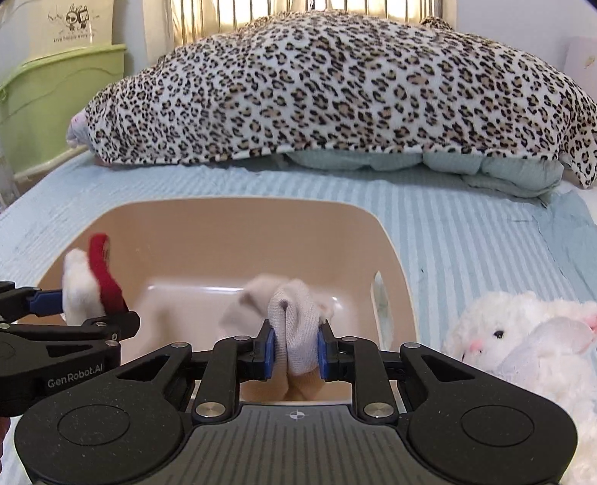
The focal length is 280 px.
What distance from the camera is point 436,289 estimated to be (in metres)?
0.32

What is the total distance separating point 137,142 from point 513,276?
0.86 meters

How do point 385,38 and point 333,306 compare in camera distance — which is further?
point 385,38

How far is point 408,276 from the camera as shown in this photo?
341 millimetres

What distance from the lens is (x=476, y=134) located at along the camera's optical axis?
452 millimetres

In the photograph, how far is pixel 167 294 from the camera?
319mm

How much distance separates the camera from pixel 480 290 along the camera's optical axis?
30.9 cm

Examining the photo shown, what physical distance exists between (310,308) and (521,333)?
0.17m

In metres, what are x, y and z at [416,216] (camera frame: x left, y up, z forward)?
(-0.201, 0.047, 0.455)

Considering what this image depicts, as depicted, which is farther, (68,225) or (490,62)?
(68,225)

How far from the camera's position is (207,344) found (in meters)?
0.27

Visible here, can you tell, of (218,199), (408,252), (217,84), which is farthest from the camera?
(217,84)

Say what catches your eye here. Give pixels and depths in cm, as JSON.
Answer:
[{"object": "tan basin", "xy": [206, 237], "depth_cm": 29.7}, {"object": "beige cloth", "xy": [294, 328], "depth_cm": 12.5}]

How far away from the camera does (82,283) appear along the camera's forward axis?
0.14 m

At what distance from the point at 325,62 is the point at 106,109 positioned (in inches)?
24.71

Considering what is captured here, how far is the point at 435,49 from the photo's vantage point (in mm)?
418

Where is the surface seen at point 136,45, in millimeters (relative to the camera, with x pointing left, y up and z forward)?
(818, 1028, 1023)

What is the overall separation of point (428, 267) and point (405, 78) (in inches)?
13.71
